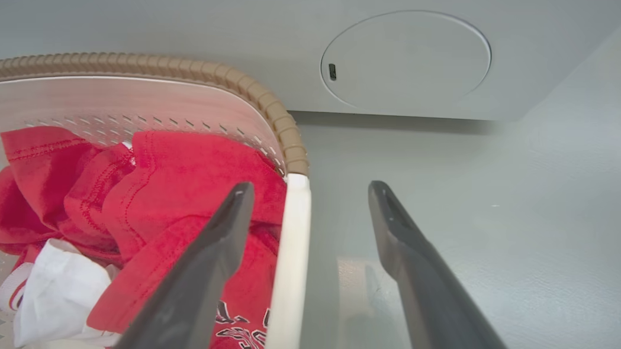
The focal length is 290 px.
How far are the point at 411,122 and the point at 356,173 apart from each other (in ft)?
0.240

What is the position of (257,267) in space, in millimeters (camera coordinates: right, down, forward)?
(-26, 46, 144)

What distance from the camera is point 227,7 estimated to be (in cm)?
14.6

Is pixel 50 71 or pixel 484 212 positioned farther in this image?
pixel 484 212

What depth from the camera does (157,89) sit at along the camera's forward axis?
18.4 cm

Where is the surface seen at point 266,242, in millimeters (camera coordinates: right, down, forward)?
(-22, 35, 151)

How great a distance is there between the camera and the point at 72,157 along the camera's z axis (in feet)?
0.618

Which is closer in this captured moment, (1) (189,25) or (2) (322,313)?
(1) (189,25)

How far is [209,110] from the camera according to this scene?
182mm

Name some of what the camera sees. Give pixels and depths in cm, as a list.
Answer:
- white machine (177, 6): 15.3 cm

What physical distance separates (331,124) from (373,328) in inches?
7.43

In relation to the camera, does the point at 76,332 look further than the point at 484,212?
No

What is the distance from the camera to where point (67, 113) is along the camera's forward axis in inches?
8.27

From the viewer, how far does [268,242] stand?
0.151 m

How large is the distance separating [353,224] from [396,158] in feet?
0.244

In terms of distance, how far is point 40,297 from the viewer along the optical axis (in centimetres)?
17.7

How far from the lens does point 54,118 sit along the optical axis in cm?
21.4

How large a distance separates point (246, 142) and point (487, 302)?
214 mm
